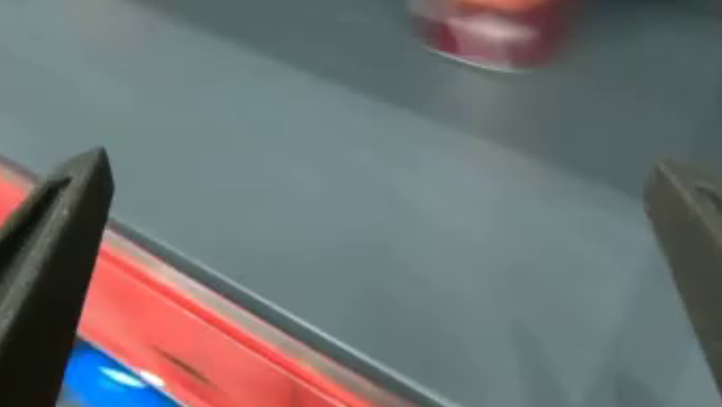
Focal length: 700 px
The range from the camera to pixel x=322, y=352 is 23.5 cm.
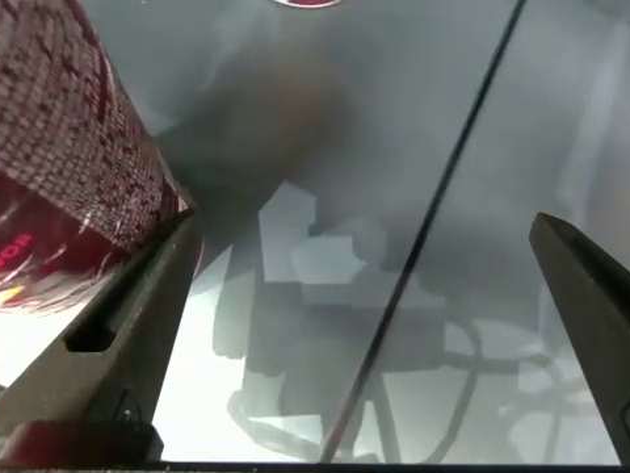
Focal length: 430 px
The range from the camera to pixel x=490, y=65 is 23.1 cm.
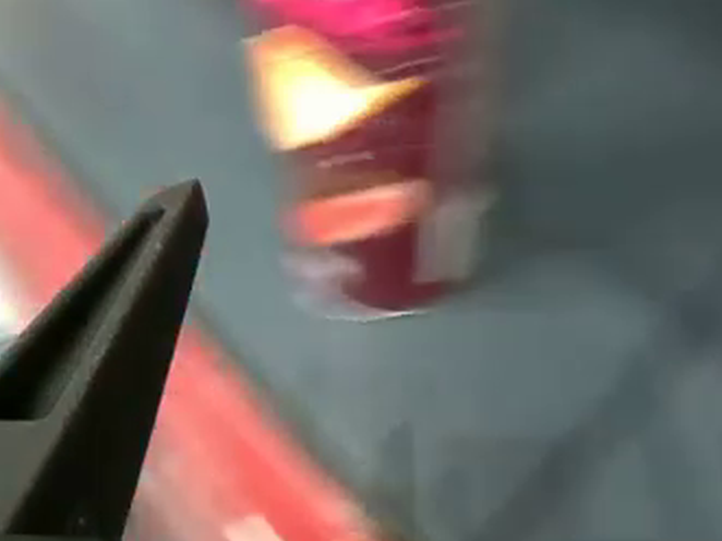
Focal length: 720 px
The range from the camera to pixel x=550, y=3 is 38.3 cm.
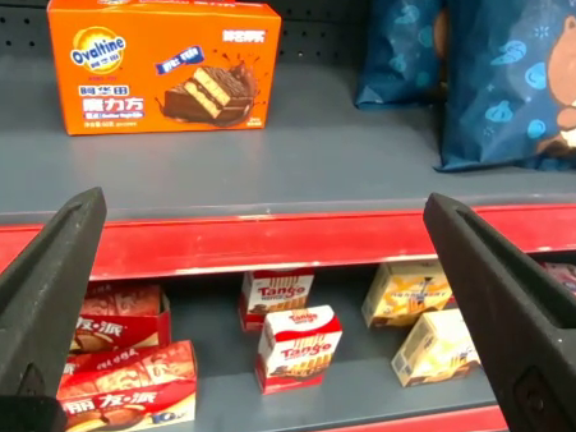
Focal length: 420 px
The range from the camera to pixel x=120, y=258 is 27.2 cm.
